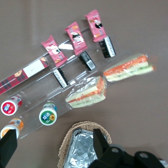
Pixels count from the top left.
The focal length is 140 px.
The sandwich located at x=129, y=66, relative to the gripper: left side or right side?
Right for the sandwich located at x=129, y=66.

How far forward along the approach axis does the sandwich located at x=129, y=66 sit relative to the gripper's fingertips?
I'd say 0.279 m.

